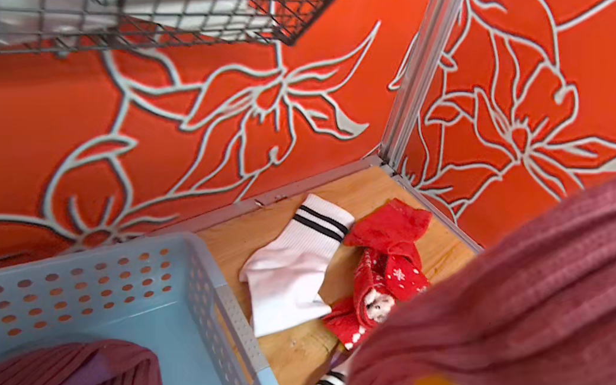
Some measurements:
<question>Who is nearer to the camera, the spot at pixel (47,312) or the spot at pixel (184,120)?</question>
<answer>The spot at pixel (47,312).</answer>
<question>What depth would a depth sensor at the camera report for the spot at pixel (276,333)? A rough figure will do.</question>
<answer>0.43 meters.</answer>
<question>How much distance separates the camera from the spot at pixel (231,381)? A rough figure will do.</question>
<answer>0.35 meters.</answer>
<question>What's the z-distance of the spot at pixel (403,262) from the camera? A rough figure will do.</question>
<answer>0.49 meters.</answer>
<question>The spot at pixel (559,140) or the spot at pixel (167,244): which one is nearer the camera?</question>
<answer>The spot at pixel (167,244).</answer>
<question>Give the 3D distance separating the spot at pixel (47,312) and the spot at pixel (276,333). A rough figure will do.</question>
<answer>0.18 meters.</answer>
